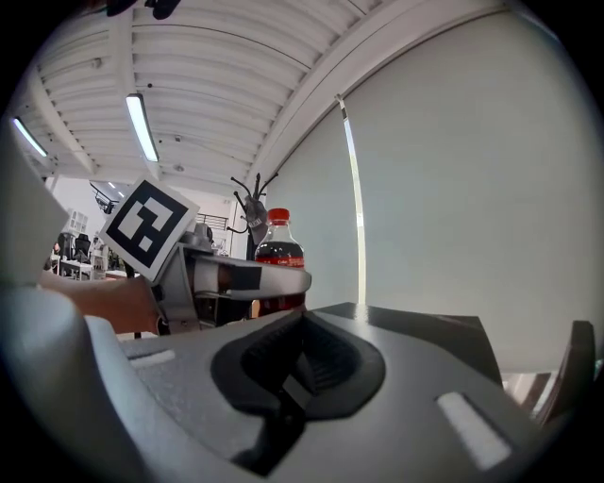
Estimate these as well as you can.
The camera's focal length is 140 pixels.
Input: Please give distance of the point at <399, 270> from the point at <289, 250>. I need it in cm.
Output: It's about 58.0 cm.
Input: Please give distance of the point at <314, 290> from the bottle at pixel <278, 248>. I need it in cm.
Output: It's about 90.5 cm.
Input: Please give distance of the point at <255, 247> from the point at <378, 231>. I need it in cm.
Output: It's about 65.5 cm.
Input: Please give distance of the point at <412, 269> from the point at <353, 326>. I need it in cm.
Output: It's about 57.7 cm.
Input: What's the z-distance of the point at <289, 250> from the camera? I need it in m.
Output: Its depth is about 0.152 m.
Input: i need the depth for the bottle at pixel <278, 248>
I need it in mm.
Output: About 151 mm from the camera.
